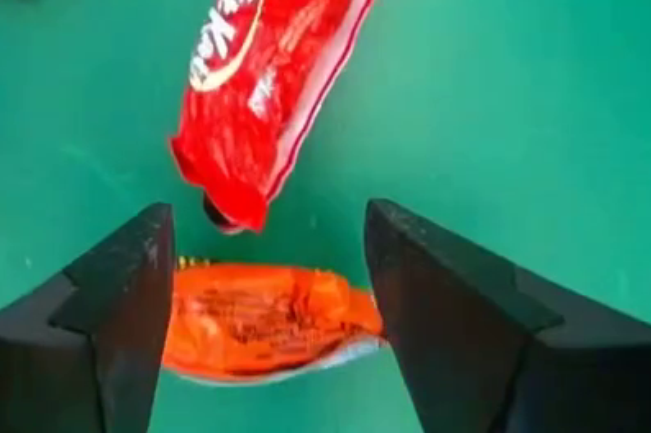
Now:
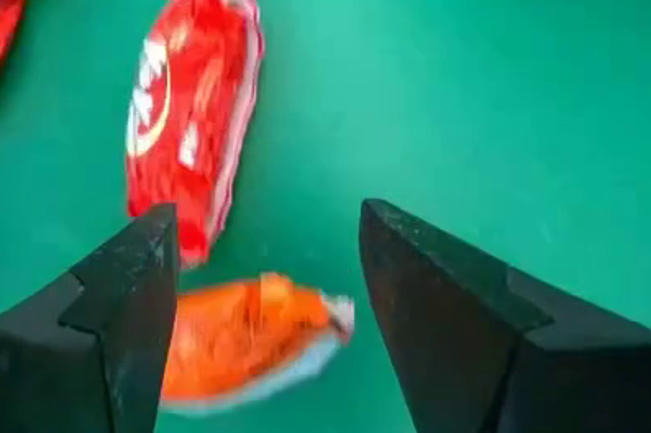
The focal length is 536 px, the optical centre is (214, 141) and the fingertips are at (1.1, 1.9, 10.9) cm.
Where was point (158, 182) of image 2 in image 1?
[219, 128]
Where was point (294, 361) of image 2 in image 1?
[328, 358]
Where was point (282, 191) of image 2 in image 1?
[357, 161]
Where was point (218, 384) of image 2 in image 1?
[246, 370]
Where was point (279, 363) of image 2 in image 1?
[315, 360]
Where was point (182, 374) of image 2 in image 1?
[207, 351]
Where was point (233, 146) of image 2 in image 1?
[312, 101]
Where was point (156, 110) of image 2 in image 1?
[235, 44]
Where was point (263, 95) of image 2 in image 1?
[360, 46]
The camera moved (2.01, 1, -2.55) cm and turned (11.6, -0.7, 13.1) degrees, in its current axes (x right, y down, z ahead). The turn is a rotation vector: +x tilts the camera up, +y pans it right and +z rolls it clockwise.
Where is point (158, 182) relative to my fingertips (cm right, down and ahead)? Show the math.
In image 1: (219, 128)
Lens distortion: small
Without the rotation = (219, 128) rotated by (-11.6, 0.7, -13.1) degrees = (235, 235)
Shift in x = 235 − 158 = 77 px
Pixels from centre = 235 − 214 = 21 px
Depth = (focal length × move right − pixels from centre × move ahead) / shift = (536 × 2.01 − 21 × (-2.55)) / 77 = (1077.36 − (-53.55)) / 77 = 1130.91 / 77 = 14.7 cm
Right of the camera = (x − centre x) × depth / focal length = (158 − 214) × 14.7 / 536 = -1.5 cm
Down from the camera = (y − centre y) × depth / focal length = (182 − 141) × 14.7 / 536 = 1.1 cm
Offset = (right, down, depth) − fingertips = (-1.5, 1.1, 14.7) − (1.1, 1.9, 10.9) = (-2.6, -0.8, 3.8) cm
Would the fingertips close on that exact spot? no
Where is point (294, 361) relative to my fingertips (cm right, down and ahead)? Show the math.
In image 1: (328, 358)
Lens distortion: small
Without the rotation = (328, 358) rotated by (-11.6, 0.7, -13.1) degrees = (412, 460)
Shift in x = 412 − 294 = 118 px
Pixels from centre = 412 − 214 = 198 px
Depth = (focal length × move right − pixels from centre × move ahead) / shift = (536 × 2.01 − 198 × (-2.55)) / 118 = (1077.36 − (-504.9)) / 118 = 1582.26 / 118 = 13.4 cm
Right of the camera = (x − centre x) × depth / focal length = (294 − 214) × 13.4 / 536 = 2.0 cm
Down from the camera = (y − centre y) × depth / focal length = (361 − 141) × 13.4 / 536 = 5.5 cm
Offset = (right, down, depth) − fingertips = (2.0, 5.5, 13.4) − (1.1, 1.9, 10.9) = (0.9, 3.6, 2.5) cm
Would the fingertips close on that exact spot? no
